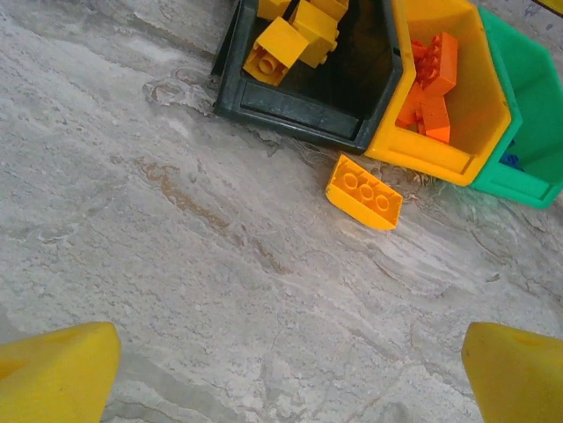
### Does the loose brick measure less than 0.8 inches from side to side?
no

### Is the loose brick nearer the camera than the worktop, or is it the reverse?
the worktop

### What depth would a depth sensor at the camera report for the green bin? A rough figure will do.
13 inches

